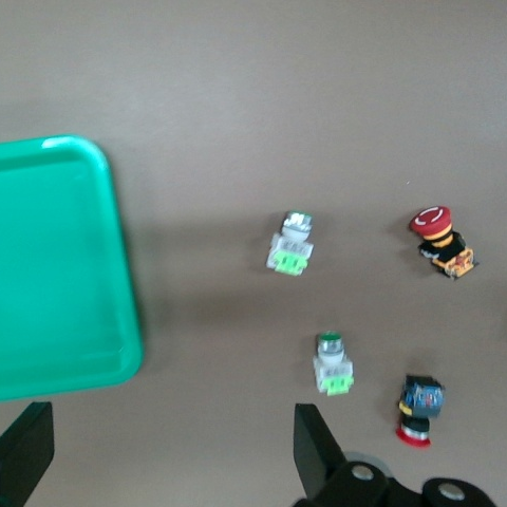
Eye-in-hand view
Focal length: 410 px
How far in the gripper's pointing direction does the green tray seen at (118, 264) lie beyond the fingertips, in meters?
That'd be 0.25 m.
to point at the green tray how must the gripper move in left right and up down
Use meters.
I'd say 0.07 m to the left and 0.03 m up.
